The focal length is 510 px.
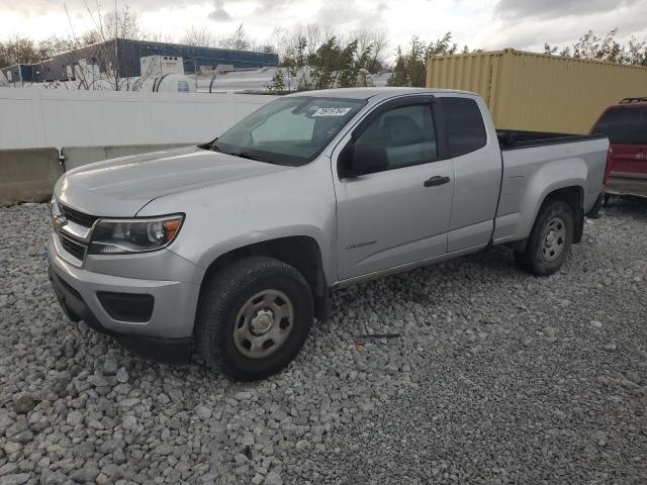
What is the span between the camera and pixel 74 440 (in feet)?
8.93

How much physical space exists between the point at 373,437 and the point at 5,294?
3430mm

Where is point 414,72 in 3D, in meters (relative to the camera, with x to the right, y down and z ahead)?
(3.57, -6.64, 19.95)

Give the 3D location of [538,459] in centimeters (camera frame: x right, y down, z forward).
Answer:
(111, 112, 264)

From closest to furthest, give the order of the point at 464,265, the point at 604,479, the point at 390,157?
1. the point at 604,479
2. the point at 390,157
3. the point at 464,265

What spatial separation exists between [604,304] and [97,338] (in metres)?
4.27

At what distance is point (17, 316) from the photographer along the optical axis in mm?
3971

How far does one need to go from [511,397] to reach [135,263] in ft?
7.75

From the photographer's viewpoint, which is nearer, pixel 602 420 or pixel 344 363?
pixel 602 420

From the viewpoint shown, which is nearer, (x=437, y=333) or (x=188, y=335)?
(x=188, y=335)

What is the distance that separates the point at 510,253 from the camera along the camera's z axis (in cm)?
593

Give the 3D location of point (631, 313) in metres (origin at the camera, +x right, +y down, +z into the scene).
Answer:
(2.67, 0.62, 4.44)

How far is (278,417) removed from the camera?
2973 mm

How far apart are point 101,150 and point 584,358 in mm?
7293

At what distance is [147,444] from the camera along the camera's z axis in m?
2.75

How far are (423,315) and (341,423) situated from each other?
5.25 ft

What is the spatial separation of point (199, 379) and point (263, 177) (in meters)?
1.36

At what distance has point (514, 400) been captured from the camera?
123 inches

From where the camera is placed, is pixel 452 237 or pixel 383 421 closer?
pixel 383 421

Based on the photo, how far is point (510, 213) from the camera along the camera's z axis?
4.64 metres

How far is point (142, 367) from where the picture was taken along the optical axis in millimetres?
3389

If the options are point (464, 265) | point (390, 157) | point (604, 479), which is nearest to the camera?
point (604, 479)

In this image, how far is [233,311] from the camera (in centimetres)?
297
